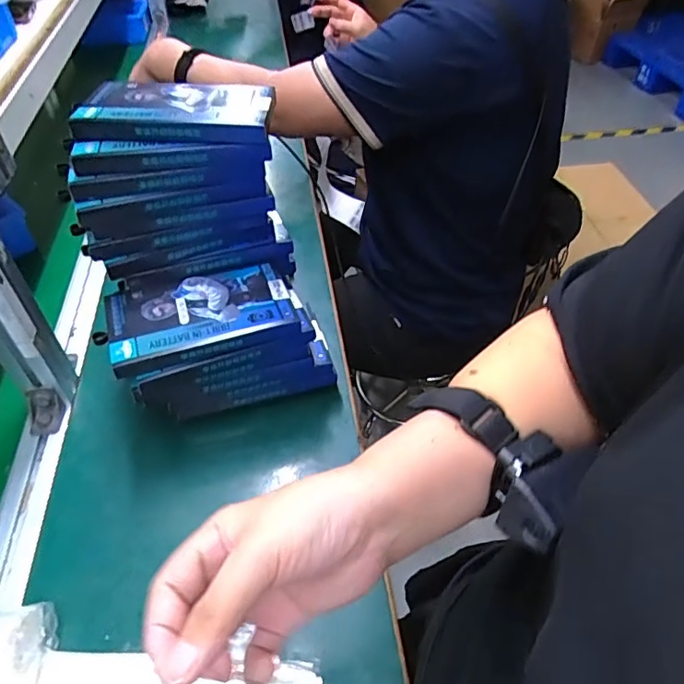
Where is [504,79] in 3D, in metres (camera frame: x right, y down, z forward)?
(0.211, -0.340, 0.684)

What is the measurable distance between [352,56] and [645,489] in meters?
0.651

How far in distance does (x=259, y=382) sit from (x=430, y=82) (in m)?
0.445

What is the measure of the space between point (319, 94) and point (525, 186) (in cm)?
40.8

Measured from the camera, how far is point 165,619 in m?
0.240

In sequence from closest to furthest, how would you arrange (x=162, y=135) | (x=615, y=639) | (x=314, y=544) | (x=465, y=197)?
(x=615, y=639) → (x=314, y=544) → (x=162, y=135) → (x=465, y=197)

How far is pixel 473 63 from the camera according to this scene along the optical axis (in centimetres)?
65.2

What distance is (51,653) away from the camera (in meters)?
0.399

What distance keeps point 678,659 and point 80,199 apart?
49.1 centimetres

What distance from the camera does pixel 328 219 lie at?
116.6 cm

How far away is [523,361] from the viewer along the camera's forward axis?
31.2 centimetres

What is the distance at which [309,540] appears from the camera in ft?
0.783

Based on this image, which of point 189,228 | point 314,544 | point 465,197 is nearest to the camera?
point 314,544

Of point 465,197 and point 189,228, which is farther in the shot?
point 465,197

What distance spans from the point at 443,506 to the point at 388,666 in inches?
8.43

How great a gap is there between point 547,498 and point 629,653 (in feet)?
0.253

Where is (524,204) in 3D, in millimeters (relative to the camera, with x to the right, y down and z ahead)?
(319, -242, 924)

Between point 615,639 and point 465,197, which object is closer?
point 615,639

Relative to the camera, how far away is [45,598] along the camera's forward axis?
420 mm

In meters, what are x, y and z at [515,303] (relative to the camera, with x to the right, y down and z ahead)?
(0.317, -0.070, 0.961)

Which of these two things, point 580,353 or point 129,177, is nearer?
point 580,353

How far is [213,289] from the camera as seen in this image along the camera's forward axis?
1.678ft

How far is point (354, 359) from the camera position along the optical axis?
1.022m
